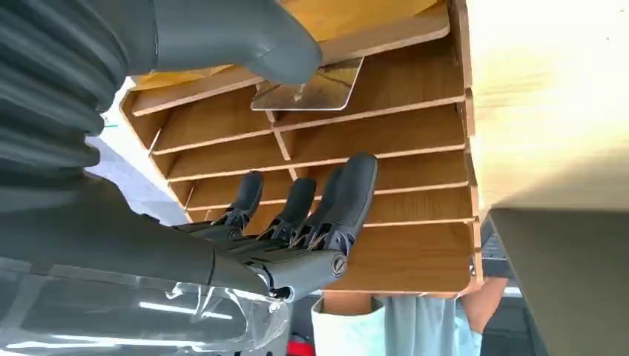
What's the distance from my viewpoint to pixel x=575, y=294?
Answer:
Estimated at 26.8 centimeters.
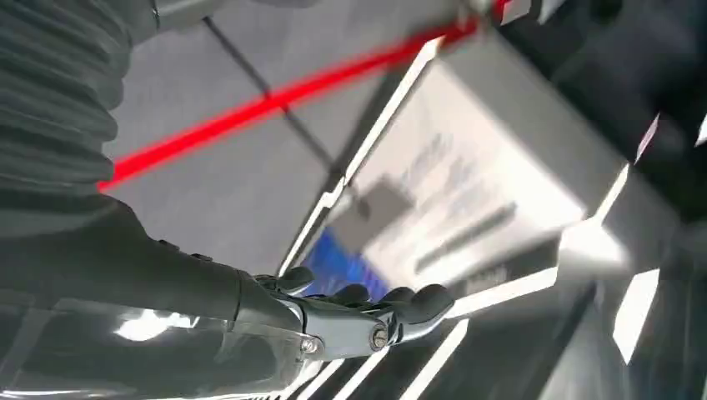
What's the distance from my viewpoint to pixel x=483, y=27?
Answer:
Estimated at 121.8 centimeters.
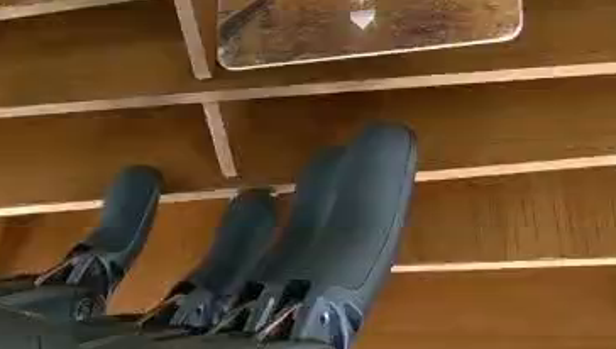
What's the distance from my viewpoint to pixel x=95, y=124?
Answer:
Estimated at 19.8 centimeters.
